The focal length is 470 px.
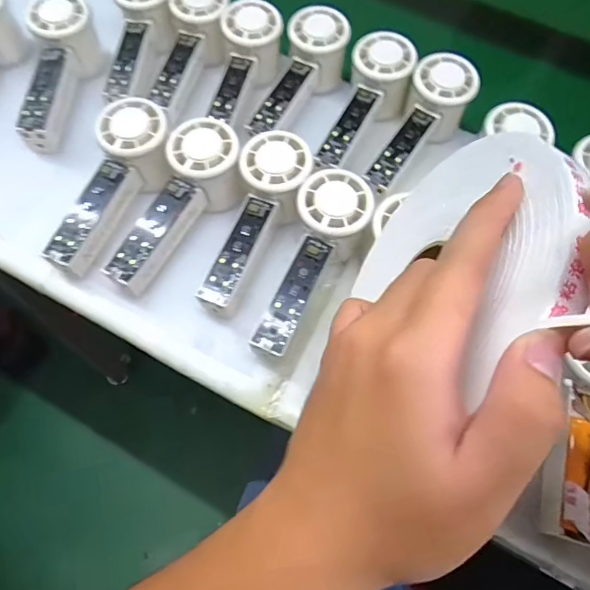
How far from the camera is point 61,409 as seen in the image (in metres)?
1.067

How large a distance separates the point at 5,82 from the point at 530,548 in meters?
0.614

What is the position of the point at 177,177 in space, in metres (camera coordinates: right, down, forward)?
(-0.092, -0.092, 0.368)

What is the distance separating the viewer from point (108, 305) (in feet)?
1.223

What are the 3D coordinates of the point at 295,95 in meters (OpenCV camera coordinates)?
(0.000, -0.186, 0.435)

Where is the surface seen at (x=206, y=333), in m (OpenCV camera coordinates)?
(-0.069, 0.030, 0.362)

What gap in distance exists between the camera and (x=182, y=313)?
0.368m

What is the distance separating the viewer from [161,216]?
358 mm

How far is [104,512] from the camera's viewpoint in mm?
1040

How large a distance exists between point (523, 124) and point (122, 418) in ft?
3.181

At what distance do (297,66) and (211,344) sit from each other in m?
0.277

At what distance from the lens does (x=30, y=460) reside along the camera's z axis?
1.027 m

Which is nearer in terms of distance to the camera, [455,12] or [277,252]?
[277,252]

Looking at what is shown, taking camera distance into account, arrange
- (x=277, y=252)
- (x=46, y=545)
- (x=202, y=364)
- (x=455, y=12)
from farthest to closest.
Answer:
(x=46, y=545)
(x=455, y=12)
(x=277, y=252)
(x=202, y=364)

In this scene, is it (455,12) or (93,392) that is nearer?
(455,12)

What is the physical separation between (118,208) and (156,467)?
2.624 ft

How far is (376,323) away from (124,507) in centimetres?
107.1

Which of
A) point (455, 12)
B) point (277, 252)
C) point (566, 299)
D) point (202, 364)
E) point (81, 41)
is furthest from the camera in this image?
point (455, 12)

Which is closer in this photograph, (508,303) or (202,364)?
(508,303)

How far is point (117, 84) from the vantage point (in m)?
0.434

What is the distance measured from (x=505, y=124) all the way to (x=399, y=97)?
4.21 inches

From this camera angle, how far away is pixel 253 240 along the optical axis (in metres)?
0.359

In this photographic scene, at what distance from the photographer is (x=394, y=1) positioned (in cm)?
67.3
